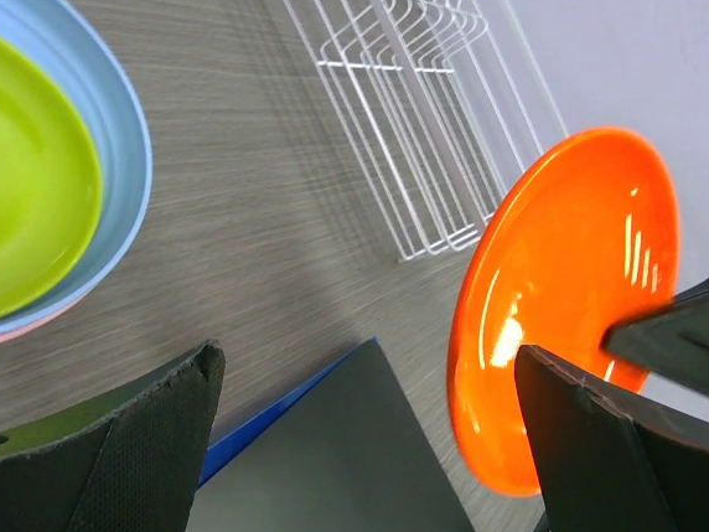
### Taking the lime green plate at [42, 165] as the reference point, is the orange plate at [576, 253] to the right or to the left in the picture?
Right.

### When the light blue plate at [42, 26] is moved to the orange plate at [576, 253], does it go right or left in the photo?
Right.

### fingertips short of the orange plate at [576, 253] after moving the gripper 0.15m forward?
No.

### To head to the light blue plate at [42, 26], should the lime green plate at [42, 165] move down or up in the image?
Up.

